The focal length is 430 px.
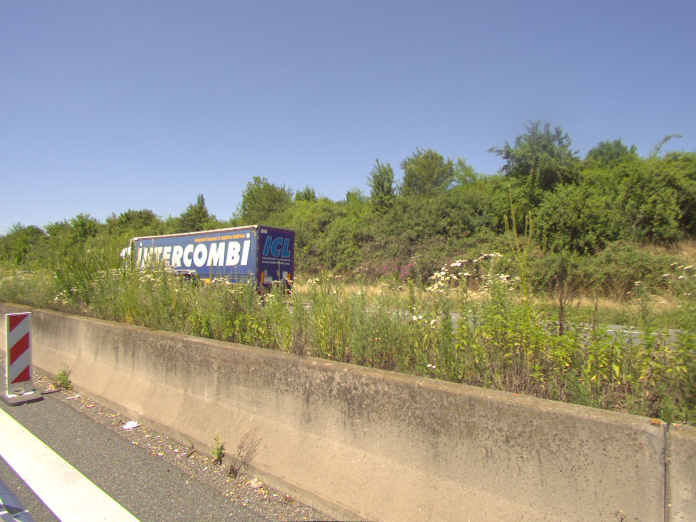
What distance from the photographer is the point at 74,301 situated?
7220 millimetres

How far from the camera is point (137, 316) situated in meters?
5.27

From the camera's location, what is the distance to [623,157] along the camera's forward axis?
30328mm

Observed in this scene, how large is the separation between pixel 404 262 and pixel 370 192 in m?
11.5

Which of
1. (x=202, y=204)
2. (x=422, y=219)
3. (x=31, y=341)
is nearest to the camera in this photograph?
(x=31, y=341)

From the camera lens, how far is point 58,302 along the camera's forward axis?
257 inches

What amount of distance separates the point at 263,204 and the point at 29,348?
38700mm

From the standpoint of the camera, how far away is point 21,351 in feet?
21.6

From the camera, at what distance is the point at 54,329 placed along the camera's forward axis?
5.91 meters

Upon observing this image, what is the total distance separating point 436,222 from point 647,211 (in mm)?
11352

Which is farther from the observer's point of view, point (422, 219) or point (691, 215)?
point (422, 219)

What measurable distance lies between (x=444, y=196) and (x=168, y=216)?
41912mm

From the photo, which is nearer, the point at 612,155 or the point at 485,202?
the point at 485,202

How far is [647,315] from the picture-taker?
3354mm

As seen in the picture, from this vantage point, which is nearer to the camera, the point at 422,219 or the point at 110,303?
the point at 110,303

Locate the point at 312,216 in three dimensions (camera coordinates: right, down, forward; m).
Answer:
(-3.14, -3.87, 38.61)

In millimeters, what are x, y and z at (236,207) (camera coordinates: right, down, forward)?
(-16155, -7596, 62250)

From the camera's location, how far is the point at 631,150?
103 feet

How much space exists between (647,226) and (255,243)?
65.9ft

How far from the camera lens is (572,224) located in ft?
76.3

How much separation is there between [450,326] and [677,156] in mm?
18614

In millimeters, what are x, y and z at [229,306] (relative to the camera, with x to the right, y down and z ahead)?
(-1221, 454, 4429)

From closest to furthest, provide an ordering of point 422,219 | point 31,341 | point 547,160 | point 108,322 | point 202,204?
point 108,322 < point 31,341 < point 547,160 < point 422,219 < point 202,204
